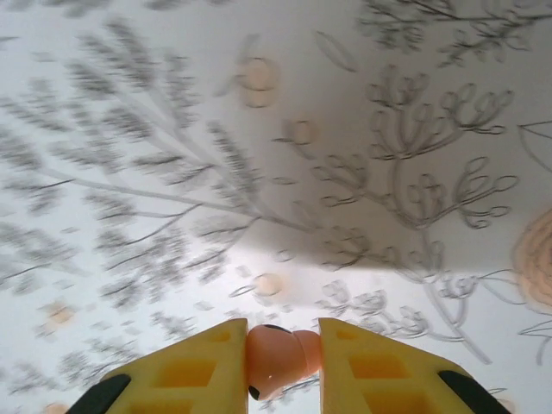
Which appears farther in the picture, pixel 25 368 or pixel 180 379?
pixel 25 368

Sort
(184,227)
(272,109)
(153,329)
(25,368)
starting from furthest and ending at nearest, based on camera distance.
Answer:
(25,368) → (153,329) → (184,227) → (272,109)

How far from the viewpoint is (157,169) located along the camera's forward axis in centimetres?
11.1

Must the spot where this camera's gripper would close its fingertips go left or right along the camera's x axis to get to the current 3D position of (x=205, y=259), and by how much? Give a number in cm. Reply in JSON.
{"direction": "left", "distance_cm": 2.7}

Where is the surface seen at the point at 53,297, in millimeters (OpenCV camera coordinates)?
(-96, 39, 142)

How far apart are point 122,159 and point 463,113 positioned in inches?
4.09

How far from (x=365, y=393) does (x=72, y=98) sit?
0.382 feet

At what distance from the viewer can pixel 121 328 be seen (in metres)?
0.141

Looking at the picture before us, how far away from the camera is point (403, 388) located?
0.058 metres

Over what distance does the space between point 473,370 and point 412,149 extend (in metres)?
0.083

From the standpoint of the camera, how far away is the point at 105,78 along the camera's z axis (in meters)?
0.103

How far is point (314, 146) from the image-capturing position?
99 mm

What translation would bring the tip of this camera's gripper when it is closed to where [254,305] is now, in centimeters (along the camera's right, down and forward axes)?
(-1.0, 0.1, 3.1)

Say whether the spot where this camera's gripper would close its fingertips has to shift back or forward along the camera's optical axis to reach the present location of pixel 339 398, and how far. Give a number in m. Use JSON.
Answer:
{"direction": "back", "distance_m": 0.037}

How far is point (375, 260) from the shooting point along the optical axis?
0.355 ft

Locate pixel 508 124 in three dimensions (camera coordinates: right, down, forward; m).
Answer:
(0.060, -0.022, 0.087)

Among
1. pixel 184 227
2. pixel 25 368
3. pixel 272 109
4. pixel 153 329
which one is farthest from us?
pixel 25 368

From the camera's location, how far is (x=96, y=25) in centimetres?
9.8

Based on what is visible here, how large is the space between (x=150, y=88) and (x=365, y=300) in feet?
0.319

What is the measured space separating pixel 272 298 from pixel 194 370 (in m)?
0.052

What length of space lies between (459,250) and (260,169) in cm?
6.6

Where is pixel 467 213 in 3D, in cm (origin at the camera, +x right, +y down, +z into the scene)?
(5.5, 0.2, 9.8)

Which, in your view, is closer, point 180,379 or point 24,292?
point 180,379

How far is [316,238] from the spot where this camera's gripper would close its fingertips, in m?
0.032

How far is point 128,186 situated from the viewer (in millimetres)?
115

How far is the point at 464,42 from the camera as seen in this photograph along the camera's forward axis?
8.3cm

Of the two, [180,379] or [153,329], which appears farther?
[153,329]
